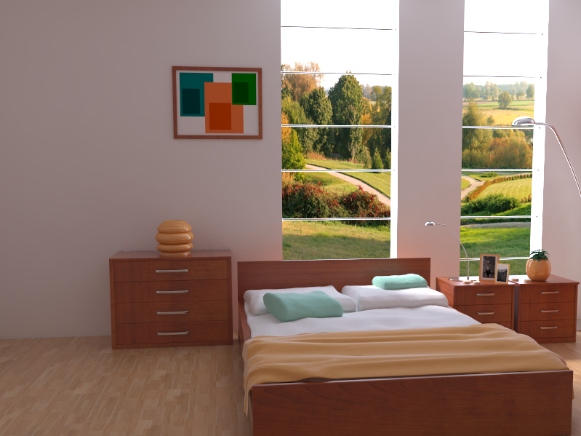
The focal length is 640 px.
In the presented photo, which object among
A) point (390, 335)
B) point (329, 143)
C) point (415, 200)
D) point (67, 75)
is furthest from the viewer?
point (329, 143)

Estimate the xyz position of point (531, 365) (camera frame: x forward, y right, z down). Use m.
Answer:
(2.86, 1.08, 0.66)

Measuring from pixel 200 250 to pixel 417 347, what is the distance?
85.6 inches

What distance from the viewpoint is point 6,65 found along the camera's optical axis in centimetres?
459

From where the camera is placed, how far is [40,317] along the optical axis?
4.71 m

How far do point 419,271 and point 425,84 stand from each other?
1.42 metres

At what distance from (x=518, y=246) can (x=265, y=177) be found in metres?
3.43

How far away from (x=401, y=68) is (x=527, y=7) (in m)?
2.69

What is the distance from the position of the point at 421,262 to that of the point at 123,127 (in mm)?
2383

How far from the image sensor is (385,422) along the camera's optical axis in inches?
107

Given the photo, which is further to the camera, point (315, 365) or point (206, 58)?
point (206, 58)

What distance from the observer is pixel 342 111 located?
697 cm

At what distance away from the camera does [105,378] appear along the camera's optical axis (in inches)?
148

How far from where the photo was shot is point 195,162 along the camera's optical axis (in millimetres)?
4769

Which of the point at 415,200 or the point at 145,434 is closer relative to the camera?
the point at 145,434

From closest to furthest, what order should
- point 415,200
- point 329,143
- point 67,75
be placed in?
point 67,75
point 415,200
point 329,143

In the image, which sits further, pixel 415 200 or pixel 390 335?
pixel 415 200

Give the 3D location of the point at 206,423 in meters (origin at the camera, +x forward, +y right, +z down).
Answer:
(3.03, -0.39, 0.97)

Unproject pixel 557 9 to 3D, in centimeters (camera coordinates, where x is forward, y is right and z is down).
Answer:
(500, 207, -161)

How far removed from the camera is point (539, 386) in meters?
2.80

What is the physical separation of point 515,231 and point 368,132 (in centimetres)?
193

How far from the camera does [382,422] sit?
273 cm

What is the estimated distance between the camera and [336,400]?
8.86 feet
